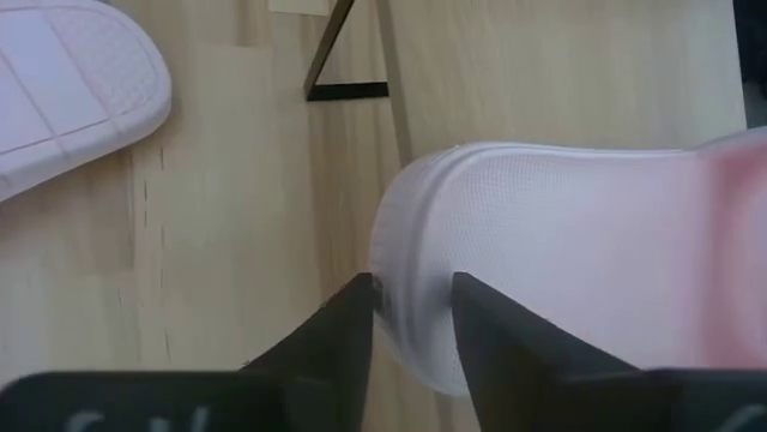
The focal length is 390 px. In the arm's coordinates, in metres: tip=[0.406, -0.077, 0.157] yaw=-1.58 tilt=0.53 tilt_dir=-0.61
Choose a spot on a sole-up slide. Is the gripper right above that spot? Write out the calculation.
Sole-up slide: at (84, 71)
Going straight down, the gripper lands at: (421, 284)
Gap right in the image ~ -0.129 m
Gap up in the image ~ 0.099 m
Image right, in the arm's axes = (cos(yaw), sin(yaw)) = (cos(-1.58), sin(-1.58)) = (-0.009, -1.000)
Image up, in the arm's axes = (-sin(yaw), cos(yaw)) = (1.000, -0.009)
Move = gap right * image right + gap up * image up = -0.129 * (-0.009, -1.000) + 0.099 * (1.000, -0.009) = (0.100, 0.128) m
New position = tip + move = (0.406, -0.077) + (0.100, 0.128) = (0.506, 0.051) m
Distance to move = sqrt(0.100**2 + 0.128**2) = 0.162 m
Lined up (within 0.02 m)? 0.162 >= 0.02, so no
